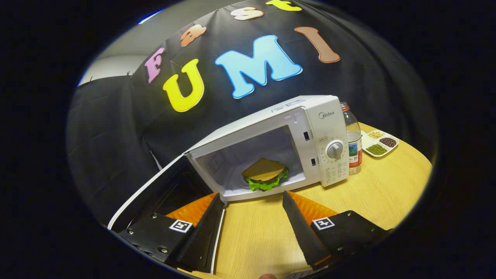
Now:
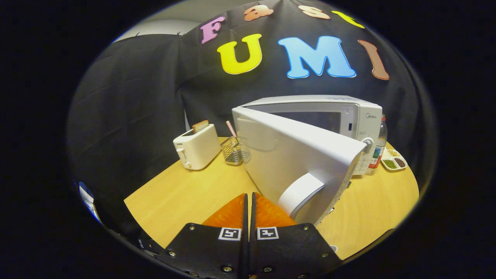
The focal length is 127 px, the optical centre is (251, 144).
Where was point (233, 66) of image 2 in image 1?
[181, 103]
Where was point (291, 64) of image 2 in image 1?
[234, 83]
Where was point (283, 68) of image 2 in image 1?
[227, 90]
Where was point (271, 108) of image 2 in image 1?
[213, 147]
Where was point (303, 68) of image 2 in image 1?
[246, 83]
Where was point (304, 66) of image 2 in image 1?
[247, 80]
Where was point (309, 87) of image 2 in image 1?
[258, 101]
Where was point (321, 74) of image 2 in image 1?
[266, 83]
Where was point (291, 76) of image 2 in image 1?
[237, 96]
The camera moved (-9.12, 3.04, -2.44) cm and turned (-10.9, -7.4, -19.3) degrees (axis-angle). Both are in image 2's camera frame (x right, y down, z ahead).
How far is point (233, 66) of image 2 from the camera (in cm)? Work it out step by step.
In image 1: (181, 103)
Lens distortion: too large to triangulate
Depth by eye ≈ 61.3 cm
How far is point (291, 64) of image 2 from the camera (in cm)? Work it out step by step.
In image 1: (234, 83)
Lens distortion: too large to triangulate
Depth by eye ≈ 48.7 cm
